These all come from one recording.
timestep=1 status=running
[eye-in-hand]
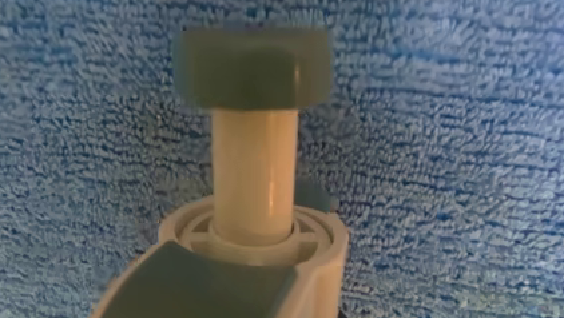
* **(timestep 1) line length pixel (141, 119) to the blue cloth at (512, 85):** 8.0 cm
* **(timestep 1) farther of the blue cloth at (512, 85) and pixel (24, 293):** pixel (24, 293)
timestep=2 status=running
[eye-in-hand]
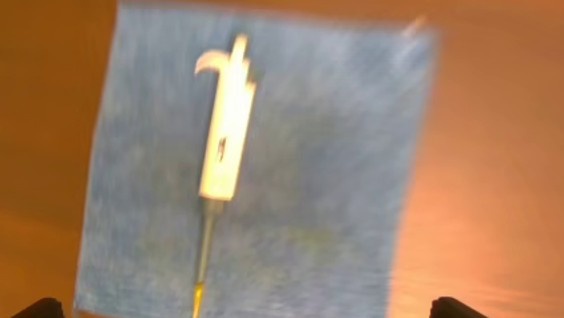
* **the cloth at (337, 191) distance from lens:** 38.7 cm
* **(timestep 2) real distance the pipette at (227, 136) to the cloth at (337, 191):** 10.7 cm
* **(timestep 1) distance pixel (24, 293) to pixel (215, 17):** 9.8 cm
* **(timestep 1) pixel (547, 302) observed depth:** 10.8 cm
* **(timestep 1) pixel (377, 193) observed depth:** 10.3 cm
